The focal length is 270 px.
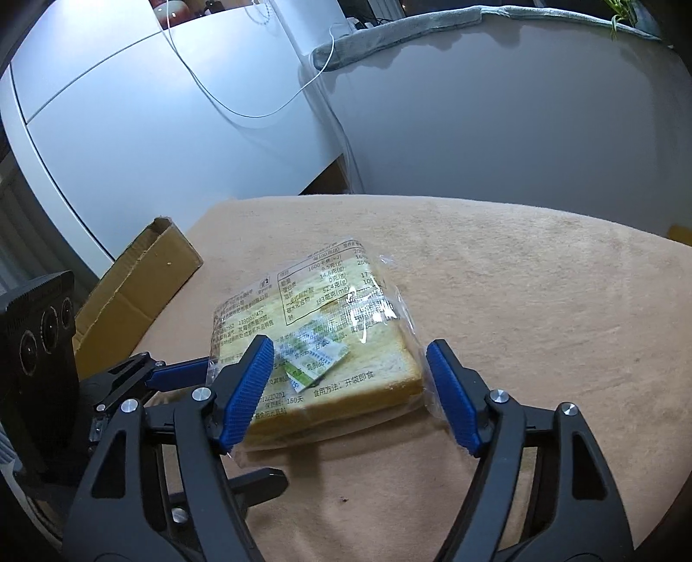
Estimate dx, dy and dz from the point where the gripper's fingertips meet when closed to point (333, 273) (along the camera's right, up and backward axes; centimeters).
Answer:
(-0.8, 3.7, -0.2)

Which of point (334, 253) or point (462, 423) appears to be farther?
point (334, 253)

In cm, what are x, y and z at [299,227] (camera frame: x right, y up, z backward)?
(-4.6, 4.5, -25.2)

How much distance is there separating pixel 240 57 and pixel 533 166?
2.229ft

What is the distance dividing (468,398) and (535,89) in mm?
565

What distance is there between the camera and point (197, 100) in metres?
0.369

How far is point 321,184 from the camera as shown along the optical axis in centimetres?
73.9

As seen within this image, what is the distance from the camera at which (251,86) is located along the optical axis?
1.472 feet

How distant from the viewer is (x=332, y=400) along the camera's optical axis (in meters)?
0.099

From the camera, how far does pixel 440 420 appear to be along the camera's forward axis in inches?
3.98

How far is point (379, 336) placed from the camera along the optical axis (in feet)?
0.357

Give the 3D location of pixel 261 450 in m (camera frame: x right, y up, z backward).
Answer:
(-0.046, -0.096, -0.117)

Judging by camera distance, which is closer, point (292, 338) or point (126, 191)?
point (292, 338)

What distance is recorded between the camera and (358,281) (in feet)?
0.410

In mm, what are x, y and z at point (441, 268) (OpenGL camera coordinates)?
(59, 3, -158)

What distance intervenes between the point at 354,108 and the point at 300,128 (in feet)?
0.481

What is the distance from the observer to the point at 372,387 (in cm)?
9.7

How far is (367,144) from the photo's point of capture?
657 mm

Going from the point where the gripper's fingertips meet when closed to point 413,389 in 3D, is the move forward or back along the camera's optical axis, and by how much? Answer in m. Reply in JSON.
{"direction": "back", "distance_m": 0.033}

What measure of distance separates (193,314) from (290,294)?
155 millimetres

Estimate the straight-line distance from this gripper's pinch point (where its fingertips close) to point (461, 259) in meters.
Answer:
0.089

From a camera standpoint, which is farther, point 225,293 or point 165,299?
point 165,299

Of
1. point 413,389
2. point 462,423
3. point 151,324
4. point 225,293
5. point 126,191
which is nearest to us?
point 462,423

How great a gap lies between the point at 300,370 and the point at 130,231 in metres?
0.429

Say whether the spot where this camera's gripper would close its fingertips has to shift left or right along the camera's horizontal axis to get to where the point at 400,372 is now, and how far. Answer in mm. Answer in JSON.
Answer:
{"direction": "right", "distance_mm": 20}

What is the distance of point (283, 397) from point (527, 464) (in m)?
0.112

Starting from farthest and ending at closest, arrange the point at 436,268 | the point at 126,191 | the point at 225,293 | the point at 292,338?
the point at 126,191 → the point at 225,293 → the point at 436,268 → the point at 292,338
